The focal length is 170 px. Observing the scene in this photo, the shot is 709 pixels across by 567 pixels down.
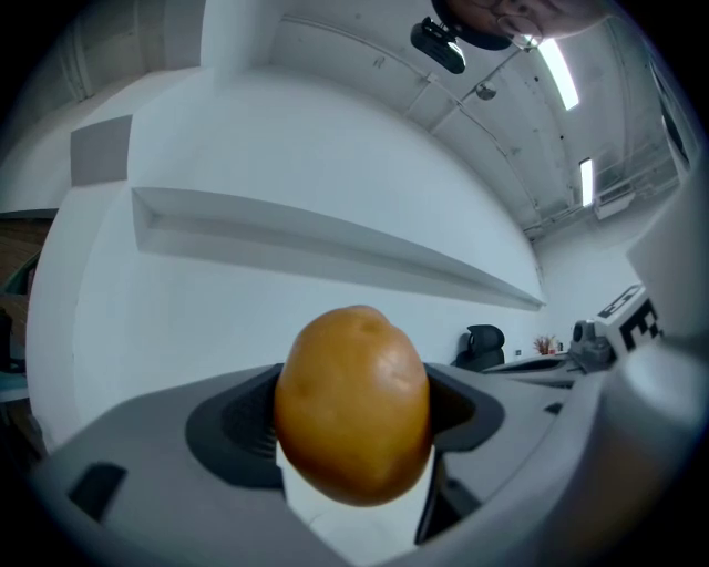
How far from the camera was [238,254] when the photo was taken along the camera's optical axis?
1.605 ft

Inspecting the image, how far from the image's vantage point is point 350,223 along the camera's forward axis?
525 mm

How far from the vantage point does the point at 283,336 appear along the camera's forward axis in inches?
19.29

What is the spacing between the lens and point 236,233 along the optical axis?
499 mm

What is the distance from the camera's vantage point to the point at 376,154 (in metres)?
0.715

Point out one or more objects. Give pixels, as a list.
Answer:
- food (352, 404)

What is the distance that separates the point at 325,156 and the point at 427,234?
53.3 cm

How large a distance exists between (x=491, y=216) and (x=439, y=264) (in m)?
1.236

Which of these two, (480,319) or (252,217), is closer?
(252,217)

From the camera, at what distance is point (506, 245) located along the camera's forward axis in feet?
4.527

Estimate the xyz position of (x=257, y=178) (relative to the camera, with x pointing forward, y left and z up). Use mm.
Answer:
(416, 293, 316)

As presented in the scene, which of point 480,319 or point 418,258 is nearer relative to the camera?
point 418,258

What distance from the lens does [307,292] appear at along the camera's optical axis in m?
0.560

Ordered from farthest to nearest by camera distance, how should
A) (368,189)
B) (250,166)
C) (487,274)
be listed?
(487,274) > (368,189) > (250,166)

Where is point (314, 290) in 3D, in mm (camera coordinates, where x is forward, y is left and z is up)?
(572, 141, -26)

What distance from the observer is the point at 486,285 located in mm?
1141

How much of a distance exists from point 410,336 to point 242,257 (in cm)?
72.8

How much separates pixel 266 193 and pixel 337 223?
236 millimetres
